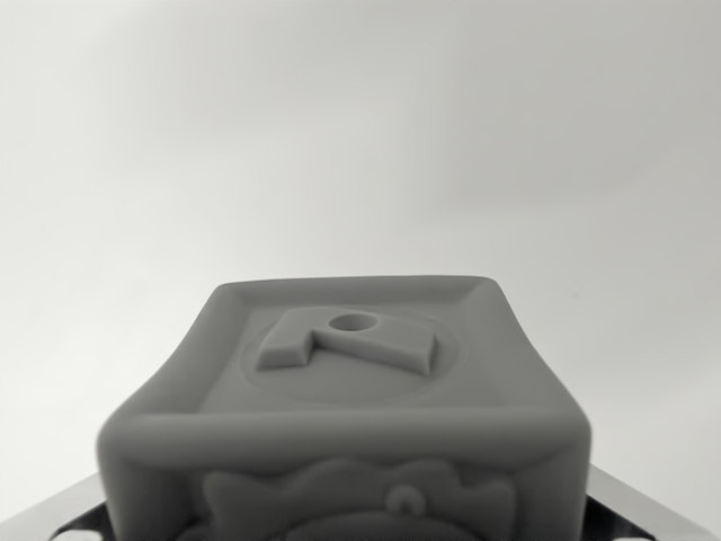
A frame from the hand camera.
Query: Compute the depth of the spot at column 159, row 291 in camera coordinates. I need it in millimetres.
Result: 206 mm
Query: What is the direct line distance between the spot at column 697, row 461 and the spot at column 159, row 291 (millimetres)?
Result: 214 mm
Query: What is the true 3D distance from the spot at column 90, row 250 to the spot at column 649, row 50 (millimetres)?
Result: 199 mm
Query: At what distance from the camera does the spot at column 41, row 424 appear (millimetres)?
Result: 221 mm
Query: Which of these two is further from the camera: the spot at column 79, row 411, the spot at column 649, row 50?
Result: the spot at column 79, row 411
